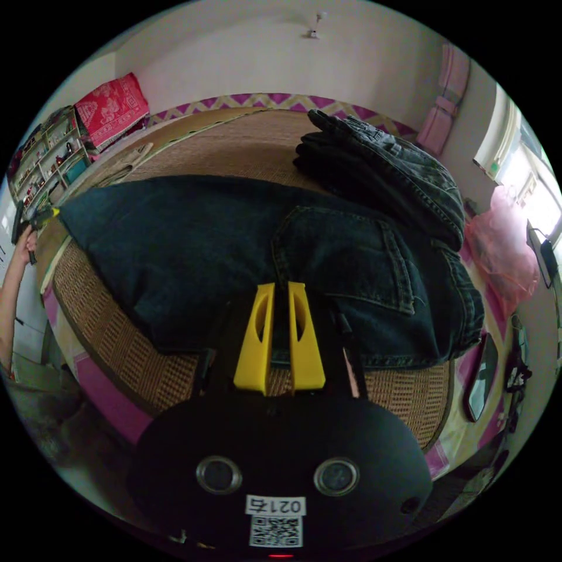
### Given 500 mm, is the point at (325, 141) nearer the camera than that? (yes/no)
Yes.

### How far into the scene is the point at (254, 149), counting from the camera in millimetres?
408 mm.

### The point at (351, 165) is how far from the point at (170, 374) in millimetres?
426 mm.

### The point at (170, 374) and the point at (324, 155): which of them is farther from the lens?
The point at (324, 155).

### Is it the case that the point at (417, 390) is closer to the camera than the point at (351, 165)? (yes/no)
Yes.

